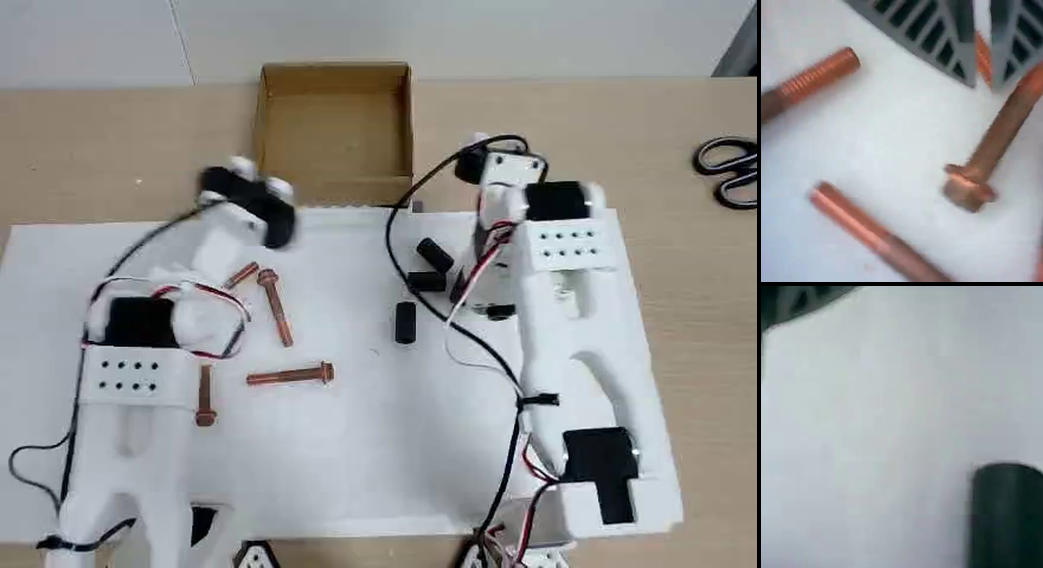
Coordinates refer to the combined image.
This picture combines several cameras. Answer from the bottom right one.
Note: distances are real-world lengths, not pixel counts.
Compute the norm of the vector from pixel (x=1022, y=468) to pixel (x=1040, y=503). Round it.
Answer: approx. 2 centimetres
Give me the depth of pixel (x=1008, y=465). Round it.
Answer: approx. 21 centimetres
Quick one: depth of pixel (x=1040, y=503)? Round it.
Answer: approx. 21 centimetres
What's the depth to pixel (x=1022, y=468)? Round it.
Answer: approx. 21 centimetres
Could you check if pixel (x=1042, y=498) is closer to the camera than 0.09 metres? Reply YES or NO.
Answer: NO
